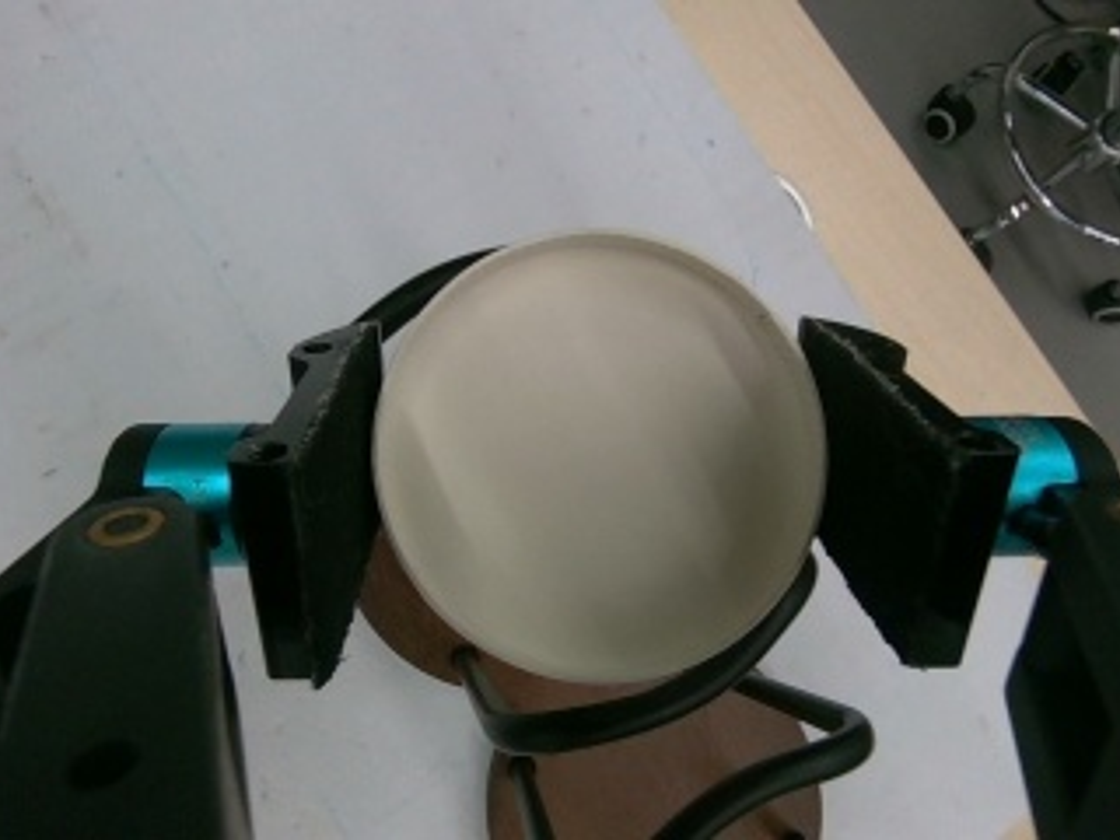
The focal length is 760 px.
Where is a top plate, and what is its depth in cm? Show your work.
Position in the image: (603, 456)
Endpoints: (376, 456), (824, 456)
Apparent size = 824 − 376 = 448 px
Physical size ≈ 5.5 cm
Distance = focal length × physical size ÷ apparent size = 760 × 5.5 ÷ 448 = 9.3 cm
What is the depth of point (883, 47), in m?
1.150
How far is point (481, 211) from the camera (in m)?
0.278
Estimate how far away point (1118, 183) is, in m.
1.028
